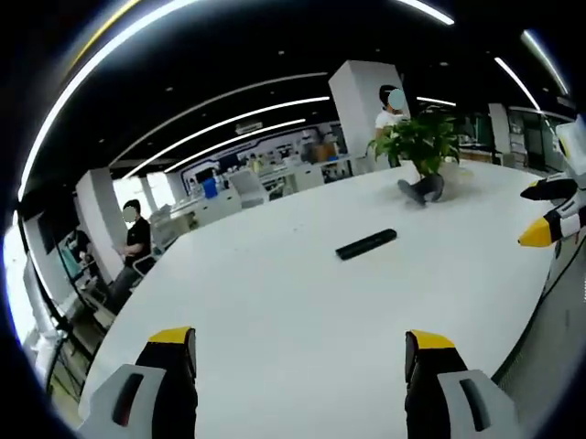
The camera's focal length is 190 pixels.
> whether the surface at <418, 187> is farther from the viewer than the surface at <345, 116>
A. No
B. Yes
A.
> Estimate how far the surface at <384, 187> lies from the surface at <196, 144> in the physical scene.
A. 5.60 meters
B. 10.13 meters
A.
> If I drew a straight line from the surface at <426, 157> to the surface at <222, 208>, how long would it be?
A. 2.43 meters
B. 3.82 meters
A.
> I'd like to know which is nearer the camera: the surface at <426, 157> or the surface at <222, 208>.
A. the surface at <222, 208>
B. the surface at <426, 157>
B.
